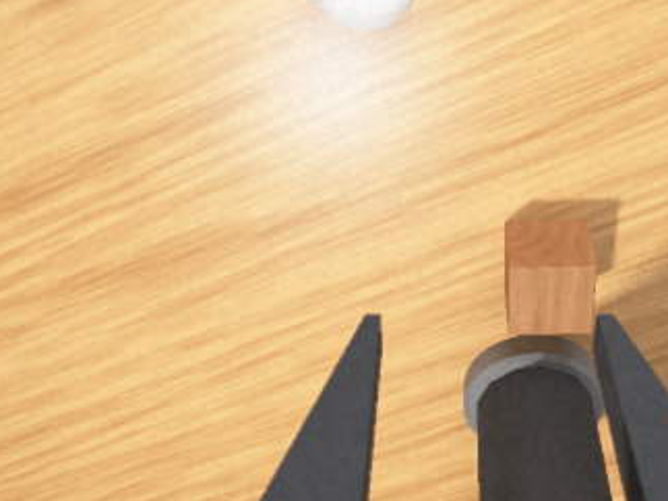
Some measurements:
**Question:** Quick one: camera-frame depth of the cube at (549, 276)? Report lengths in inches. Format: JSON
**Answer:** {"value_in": 15.9}

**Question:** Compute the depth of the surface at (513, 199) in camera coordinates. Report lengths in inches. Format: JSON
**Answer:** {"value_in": 17.0}

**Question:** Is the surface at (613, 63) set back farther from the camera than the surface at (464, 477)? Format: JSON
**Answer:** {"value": false}

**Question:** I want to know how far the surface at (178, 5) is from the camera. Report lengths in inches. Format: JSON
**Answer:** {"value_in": 15.5}

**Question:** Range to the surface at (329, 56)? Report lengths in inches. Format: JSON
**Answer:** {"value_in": 15.7}

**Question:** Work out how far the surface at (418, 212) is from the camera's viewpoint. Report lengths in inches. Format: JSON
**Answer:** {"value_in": 17.5}

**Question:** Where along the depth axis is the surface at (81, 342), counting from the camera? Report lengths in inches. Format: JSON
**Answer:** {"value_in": 21.0}

